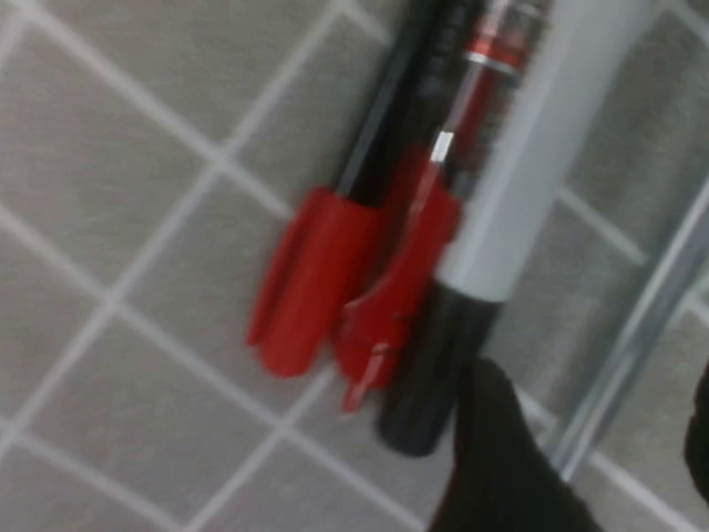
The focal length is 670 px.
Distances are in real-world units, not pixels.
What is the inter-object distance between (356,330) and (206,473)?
57 millimetres

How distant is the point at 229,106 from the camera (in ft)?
0.467

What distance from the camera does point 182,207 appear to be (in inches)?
5.86

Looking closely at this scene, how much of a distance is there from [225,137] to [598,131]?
7.8 cm

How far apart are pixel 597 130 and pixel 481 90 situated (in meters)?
0.029

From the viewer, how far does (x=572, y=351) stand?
15.4cm

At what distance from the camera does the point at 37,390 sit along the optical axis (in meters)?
0.163

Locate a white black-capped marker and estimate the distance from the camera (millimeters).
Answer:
[499, 222], 132 millimeters

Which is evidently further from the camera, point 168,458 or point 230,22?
point 168,458

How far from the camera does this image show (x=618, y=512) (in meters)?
0.165

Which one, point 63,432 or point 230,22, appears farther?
point 63,432

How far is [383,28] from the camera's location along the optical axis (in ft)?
0.444

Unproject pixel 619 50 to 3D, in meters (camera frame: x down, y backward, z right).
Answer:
(-0.042, -0.128, 0.052)

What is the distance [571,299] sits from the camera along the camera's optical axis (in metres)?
0.150

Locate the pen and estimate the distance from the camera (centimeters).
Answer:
[641,321], 15.2 centimeters

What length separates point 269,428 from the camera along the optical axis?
163 mm

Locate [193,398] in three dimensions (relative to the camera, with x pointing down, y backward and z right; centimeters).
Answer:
(3.0, -16.2, -3.7)

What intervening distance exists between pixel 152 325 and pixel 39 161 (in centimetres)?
4.4
